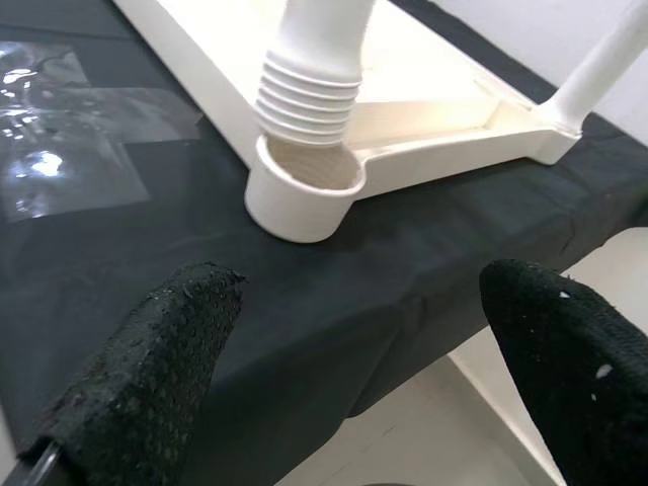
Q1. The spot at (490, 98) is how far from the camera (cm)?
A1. Approximately 44.1 cm.

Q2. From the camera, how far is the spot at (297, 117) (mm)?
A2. Around 202 mm.

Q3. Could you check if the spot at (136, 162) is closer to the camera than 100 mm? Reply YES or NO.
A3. NO

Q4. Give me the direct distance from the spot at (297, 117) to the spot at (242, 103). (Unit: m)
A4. Looks like 0.065 m.

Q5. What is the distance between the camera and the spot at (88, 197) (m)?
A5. Roughly 0.213 m from the viewpoint.

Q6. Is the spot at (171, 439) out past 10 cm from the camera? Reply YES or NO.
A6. NO

